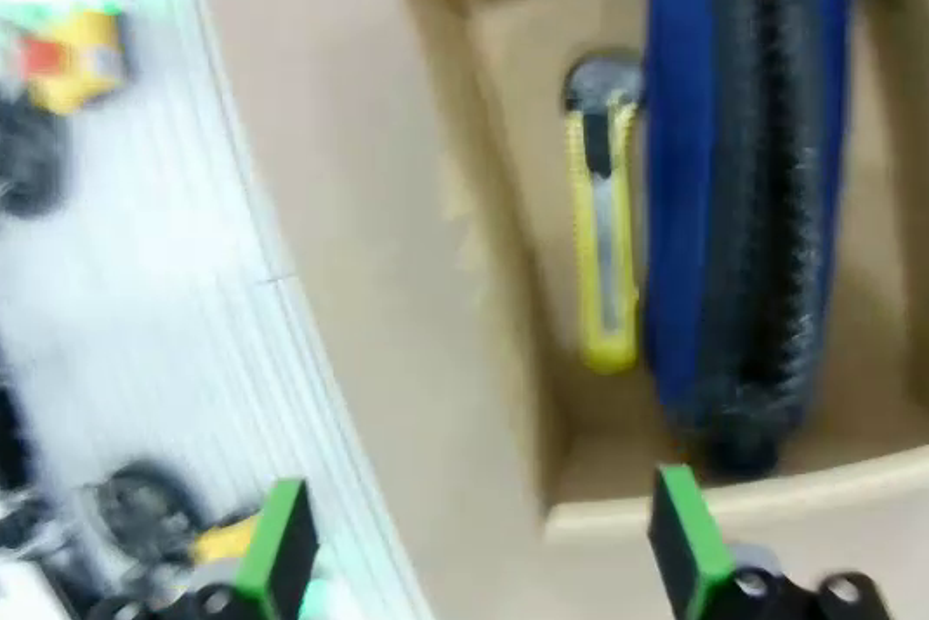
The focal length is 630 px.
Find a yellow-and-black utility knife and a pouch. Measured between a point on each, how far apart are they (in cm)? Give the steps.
Yellow-and-black utility knife: pixel (603, 249), depth ≈ 29.2 cm
Pouch: pixel (751, 172), depth ≈ 17.6 cm
Offset across the image ≈ 2.7 cm
Depth offset = 29.2 - 17.6 = 11.6 cm
Total distance = sqrt(offset across the image^2 + depth offset^2) = sqrt(2.7^2 + 11.6^2) = 11.9 cm
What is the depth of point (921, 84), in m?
0.19
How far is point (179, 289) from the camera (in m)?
0.54
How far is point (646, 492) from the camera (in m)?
0.23
